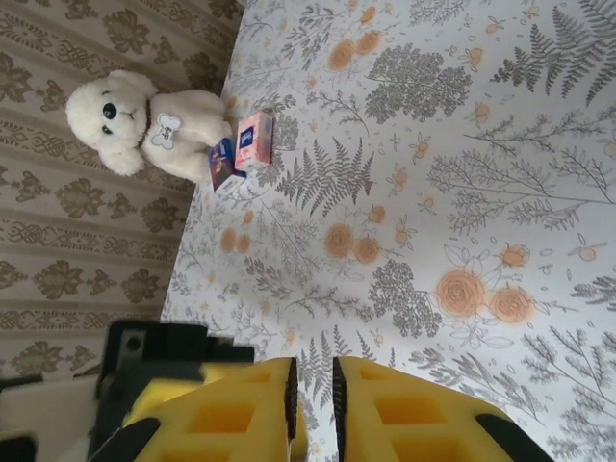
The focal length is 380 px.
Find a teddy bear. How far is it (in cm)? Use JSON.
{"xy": [145, 119], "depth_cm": 55.6}
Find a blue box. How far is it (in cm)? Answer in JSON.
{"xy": [222, 166], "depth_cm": 56.9}
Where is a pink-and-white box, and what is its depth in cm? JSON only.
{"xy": [255, 140], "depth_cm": 52.1}
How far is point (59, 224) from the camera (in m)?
0.60
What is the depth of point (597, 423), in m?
0.25
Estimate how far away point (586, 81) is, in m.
0.28
